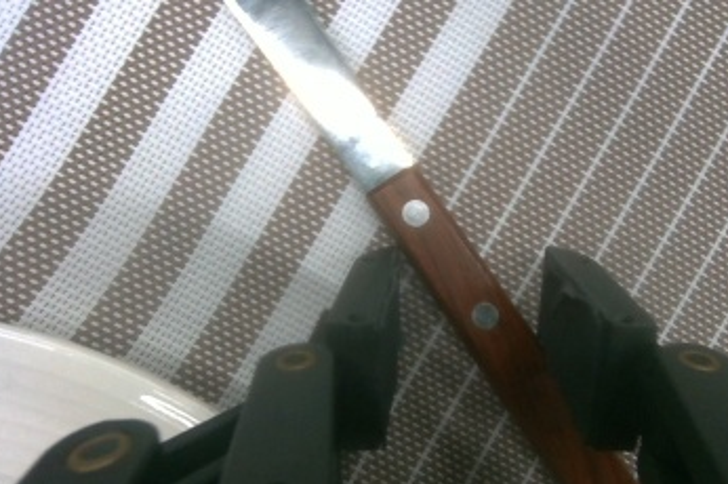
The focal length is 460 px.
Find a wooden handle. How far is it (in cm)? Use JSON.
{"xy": [495, 331], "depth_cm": 9.3}
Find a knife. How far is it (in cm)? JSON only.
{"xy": [280, 24], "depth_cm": 10.9}
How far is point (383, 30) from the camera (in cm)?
11.2
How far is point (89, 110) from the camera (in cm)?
10.6
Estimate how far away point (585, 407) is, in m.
0.075
